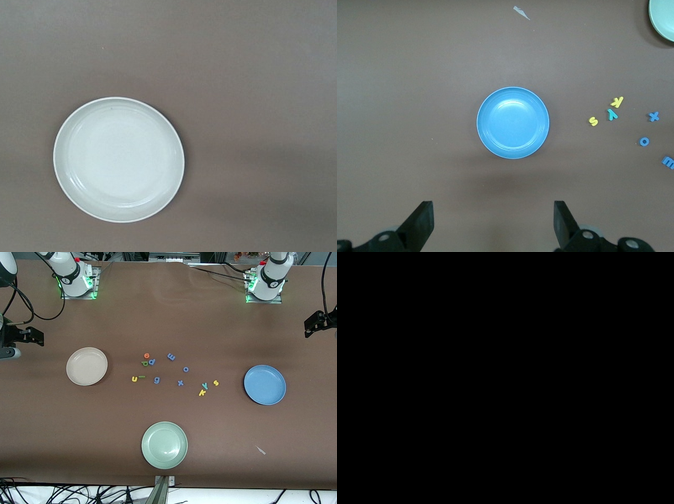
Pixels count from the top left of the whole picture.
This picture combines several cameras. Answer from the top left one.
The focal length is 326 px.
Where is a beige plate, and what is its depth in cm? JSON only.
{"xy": [119, 159], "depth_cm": 51.3}
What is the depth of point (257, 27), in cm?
46.1
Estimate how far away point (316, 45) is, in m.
0.467
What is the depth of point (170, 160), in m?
0.506
